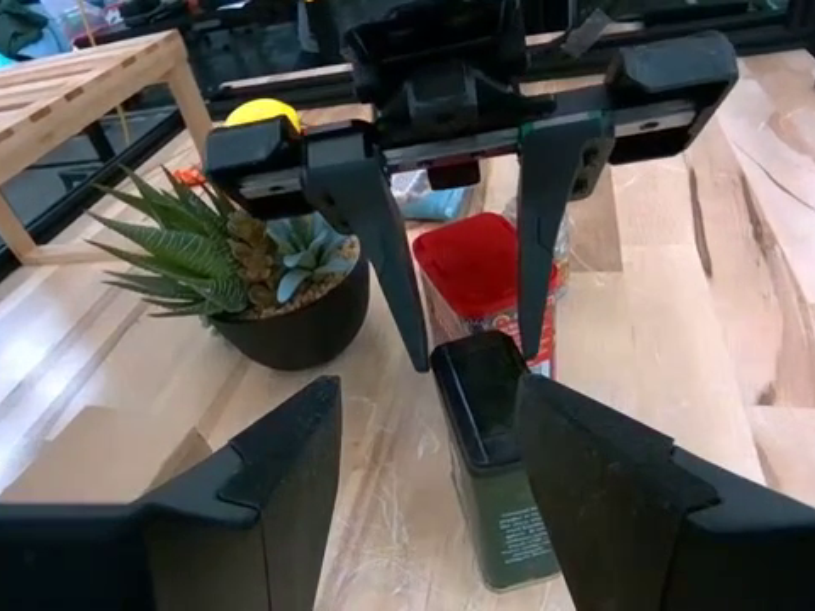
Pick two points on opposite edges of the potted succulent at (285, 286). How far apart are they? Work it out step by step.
Real span ≈ 13.1 cm
Edges: (143, 224), (362, 321)
Span in the image = √((362 − 143)² + (321 − 224)²) = 240 px
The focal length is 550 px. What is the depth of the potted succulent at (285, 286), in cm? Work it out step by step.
Depth = focal length × real span ÷ span in the image = 550 × 13.1 ÷ 240 = 30.0 cm
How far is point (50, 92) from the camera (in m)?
0.306
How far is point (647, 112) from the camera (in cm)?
18.1
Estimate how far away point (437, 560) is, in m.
0.229
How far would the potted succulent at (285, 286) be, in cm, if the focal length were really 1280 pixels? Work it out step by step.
Depth = focal length × real span ÷ span in the image = 1280 × 13.1 ÷ 240 = 69.9 cm
